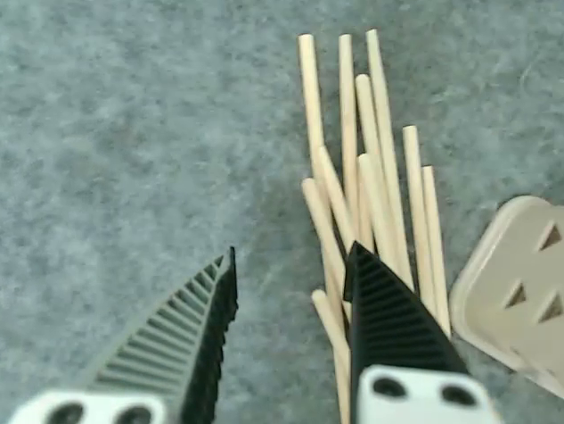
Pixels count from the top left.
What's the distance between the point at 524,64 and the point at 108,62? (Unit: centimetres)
Approximately 17.8 centimetres.
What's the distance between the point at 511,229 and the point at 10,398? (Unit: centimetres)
Approximately 21.9 centimetres.
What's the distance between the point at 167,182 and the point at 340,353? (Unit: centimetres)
Approximately 9.8 centimetres.
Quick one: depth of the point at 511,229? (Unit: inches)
Approximately 7.2 inches.
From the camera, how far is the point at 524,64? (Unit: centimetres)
Approximately 18.5 centimetres.
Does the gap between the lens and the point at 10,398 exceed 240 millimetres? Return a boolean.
False
